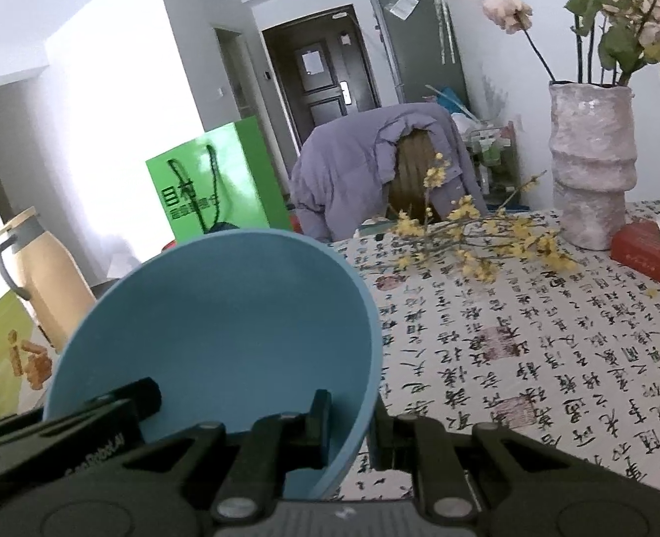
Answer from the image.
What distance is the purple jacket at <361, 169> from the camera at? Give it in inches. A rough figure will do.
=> 47 inches
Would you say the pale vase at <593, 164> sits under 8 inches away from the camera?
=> No
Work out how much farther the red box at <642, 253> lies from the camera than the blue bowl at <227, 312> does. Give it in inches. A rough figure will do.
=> 7 inches
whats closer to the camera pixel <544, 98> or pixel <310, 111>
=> Pixel <544, 98>
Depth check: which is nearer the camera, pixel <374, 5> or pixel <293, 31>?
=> Pixel <374, 5>
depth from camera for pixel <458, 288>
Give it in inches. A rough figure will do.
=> 19 inches
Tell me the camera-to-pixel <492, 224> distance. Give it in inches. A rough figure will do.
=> 19 inches
